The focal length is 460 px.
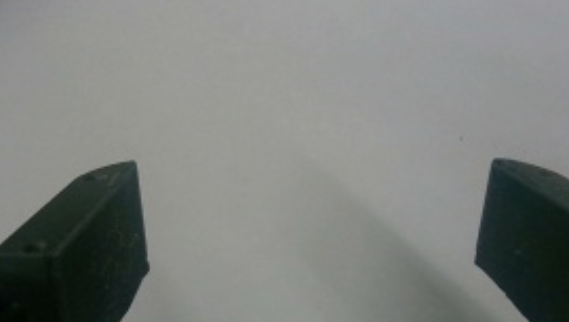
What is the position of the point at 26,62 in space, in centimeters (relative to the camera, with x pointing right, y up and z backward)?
(-15.2, 5.8, -27.1)

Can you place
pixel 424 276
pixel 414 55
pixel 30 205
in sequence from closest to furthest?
pixel 424 276
pixel 414 55
pixel 30 205

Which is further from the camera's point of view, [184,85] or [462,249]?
[184,85]

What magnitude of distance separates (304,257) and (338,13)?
0.117 m

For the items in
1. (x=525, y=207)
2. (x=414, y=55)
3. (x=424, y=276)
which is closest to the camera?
(x=525, y=207)

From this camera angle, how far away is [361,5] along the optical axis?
0.211 meters

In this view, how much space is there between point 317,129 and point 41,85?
16.7 cm

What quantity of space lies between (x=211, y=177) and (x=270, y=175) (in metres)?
0.025

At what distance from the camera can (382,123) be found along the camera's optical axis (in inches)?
6.77

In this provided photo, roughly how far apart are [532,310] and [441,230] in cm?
5.7

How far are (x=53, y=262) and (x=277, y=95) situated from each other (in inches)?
5.51

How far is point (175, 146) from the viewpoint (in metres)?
0.197

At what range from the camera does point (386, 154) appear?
0.538 ft

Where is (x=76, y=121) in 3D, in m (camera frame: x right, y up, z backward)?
(-0.103, 0.020, -0.227)

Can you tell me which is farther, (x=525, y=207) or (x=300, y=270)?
(x=300, y=270)

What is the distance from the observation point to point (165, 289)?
0.161 metres

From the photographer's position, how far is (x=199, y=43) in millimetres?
231

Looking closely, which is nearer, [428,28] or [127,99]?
[428,28]

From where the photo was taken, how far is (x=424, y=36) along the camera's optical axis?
0.189m

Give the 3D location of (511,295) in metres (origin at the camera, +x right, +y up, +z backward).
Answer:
(0.046, -0.028, -0.092)

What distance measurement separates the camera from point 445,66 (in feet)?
0.584

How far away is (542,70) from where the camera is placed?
16.4 centimetres

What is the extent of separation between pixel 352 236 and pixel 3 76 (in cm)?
23.5
